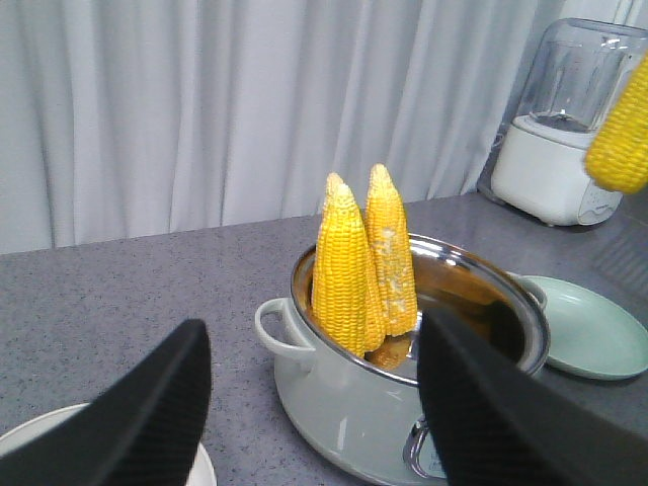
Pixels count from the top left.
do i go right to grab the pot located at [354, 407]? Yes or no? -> yes
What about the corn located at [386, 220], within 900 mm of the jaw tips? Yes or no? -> yes
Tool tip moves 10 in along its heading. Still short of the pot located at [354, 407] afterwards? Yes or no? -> no
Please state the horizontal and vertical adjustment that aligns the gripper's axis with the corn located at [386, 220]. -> right 84 mm / down 119 mm
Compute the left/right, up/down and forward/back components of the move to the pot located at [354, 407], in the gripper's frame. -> right 37 mm / down 207 mm / forward 210 mm
